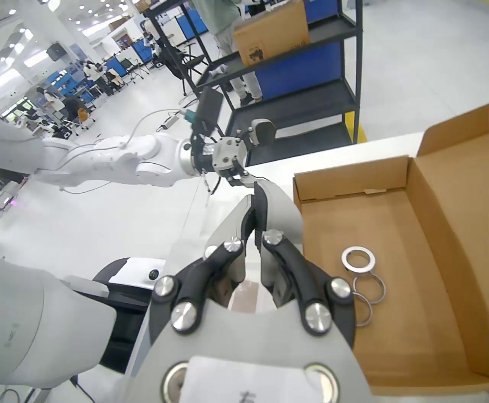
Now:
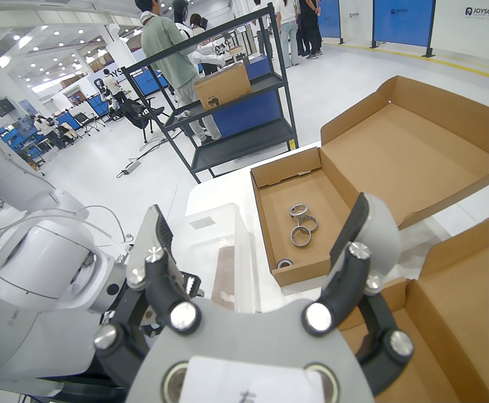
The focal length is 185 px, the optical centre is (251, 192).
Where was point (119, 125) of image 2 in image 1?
[162, 73]
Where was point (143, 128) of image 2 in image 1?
[182, 79]
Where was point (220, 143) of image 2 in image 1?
[261, 107]
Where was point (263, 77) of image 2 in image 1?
[327, 20]
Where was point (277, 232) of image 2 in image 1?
hidden
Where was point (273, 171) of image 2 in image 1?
[327, 182]
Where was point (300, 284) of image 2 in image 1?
hidden
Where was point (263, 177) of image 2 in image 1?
[310, 188]
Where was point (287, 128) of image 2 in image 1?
[348, 94]
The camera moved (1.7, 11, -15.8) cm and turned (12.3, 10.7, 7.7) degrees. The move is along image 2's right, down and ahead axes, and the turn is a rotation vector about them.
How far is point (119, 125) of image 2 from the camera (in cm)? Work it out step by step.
Same point in image 1: (162, 73)
Lens distortion: too large to triangulate
Depth by eye ≈ 485.2 cm
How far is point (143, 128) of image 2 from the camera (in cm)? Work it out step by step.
Same point in image 1: (182, 79)
Lens distortion: too large to triangulate
Depth by eye ≈ 362.2 cm
